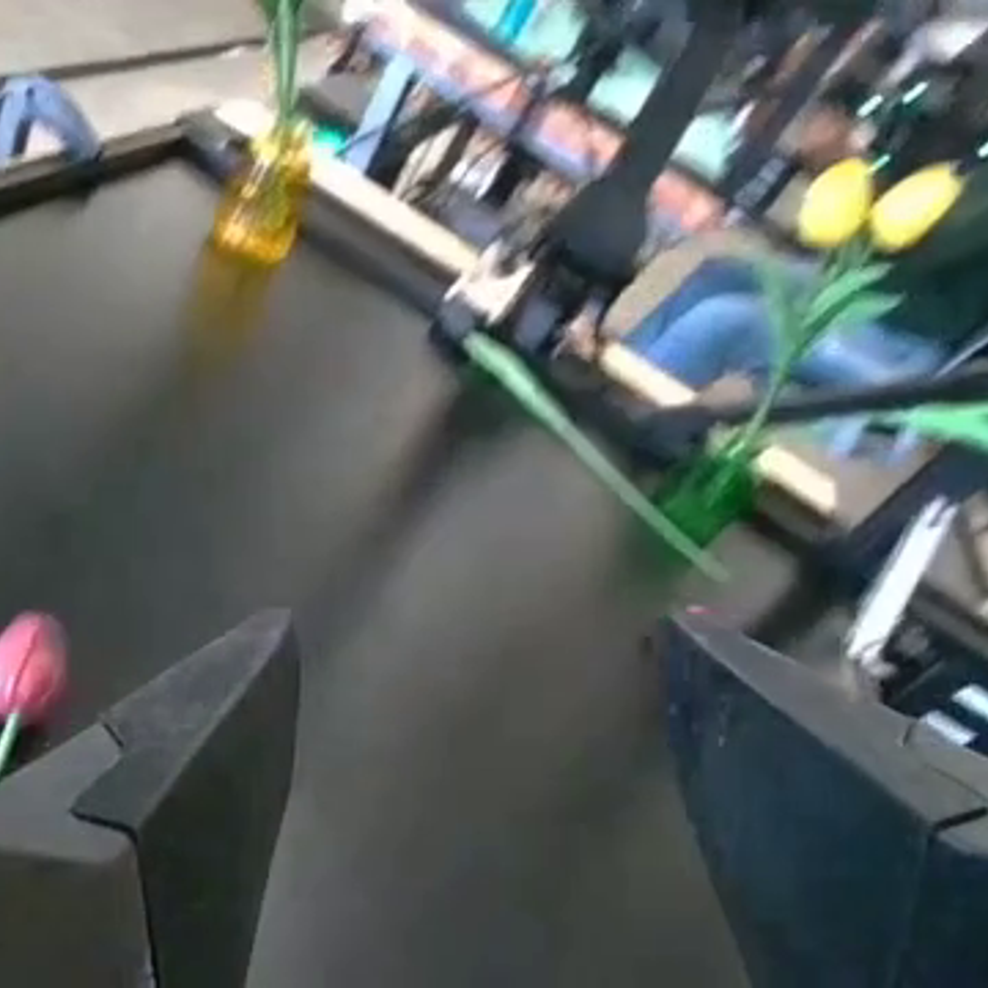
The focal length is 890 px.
Q: If only the left half of the picture were blacked out, would the yellow vase be mostly blacked out too?
A: Yes.
Q: If the left half of the photo were blacked out, could you still see the yellow vase?
A: No.
